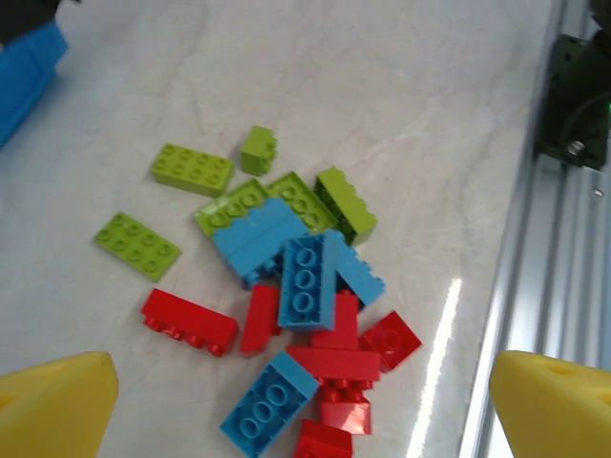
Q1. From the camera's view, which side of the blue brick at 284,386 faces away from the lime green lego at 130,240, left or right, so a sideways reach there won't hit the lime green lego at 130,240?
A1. Right.

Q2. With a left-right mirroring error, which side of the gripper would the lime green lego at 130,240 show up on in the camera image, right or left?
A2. Right.

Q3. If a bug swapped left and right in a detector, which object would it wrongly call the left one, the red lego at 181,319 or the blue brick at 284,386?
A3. The blue brick.

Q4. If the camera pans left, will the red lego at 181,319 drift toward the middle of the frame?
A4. Yes.

